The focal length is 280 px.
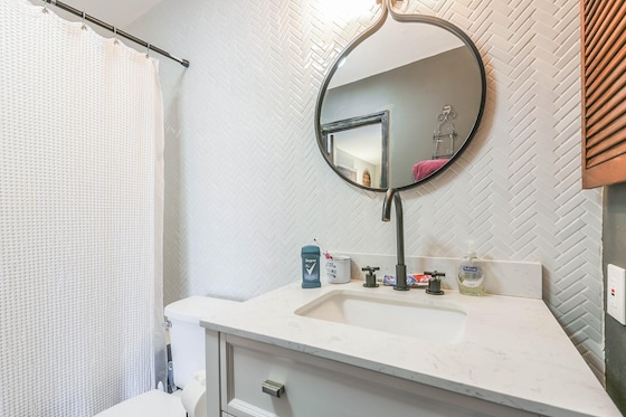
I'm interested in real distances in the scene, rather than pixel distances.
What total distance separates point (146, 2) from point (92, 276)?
5.25 ft

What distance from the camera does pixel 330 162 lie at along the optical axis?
1.12 metres

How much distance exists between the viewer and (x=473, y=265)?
0.82m

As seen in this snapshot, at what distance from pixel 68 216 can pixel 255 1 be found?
4.05ft

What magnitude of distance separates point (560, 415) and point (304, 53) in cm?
131

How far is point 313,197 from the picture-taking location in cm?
117

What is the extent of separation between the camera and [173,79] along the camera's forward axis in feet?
5.52

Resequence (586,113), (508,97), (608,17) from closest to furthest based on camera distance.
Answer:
(608,17), (586,113), (508,97)

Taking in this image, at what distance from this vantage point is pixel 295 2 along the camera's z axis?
1.22 meters

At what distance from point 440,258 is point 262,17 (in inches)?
51.2

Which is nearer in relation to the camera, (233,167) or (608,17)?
(608,17)

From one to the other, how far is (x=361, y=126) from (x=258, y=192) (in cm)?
56

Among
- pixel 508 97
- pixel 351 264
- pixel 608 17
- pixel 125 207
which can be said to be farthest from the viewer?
pixel 125 207

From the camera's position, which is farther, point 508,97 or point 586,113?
point 508,97

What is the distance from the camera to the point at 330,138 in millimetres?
1123

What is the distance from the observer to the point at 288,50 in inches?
49.0

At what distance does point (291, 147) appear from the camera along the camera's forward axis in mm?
1233

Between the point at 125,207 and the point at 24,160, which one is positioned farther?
the point at 125,207

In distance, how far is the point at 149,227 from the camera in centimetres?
141

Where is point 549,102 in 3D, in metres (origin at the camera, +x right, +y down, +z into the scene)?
(0.68, -0.30, 0.78)

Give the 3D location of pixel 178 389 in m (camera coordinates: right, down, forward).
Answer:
(-0.61, 0.83, 1.28)

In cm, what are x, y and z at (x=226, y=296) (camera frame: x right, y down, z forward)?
(-44, 45, 143)

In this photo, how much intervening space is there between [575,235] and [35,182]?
1.80 metres
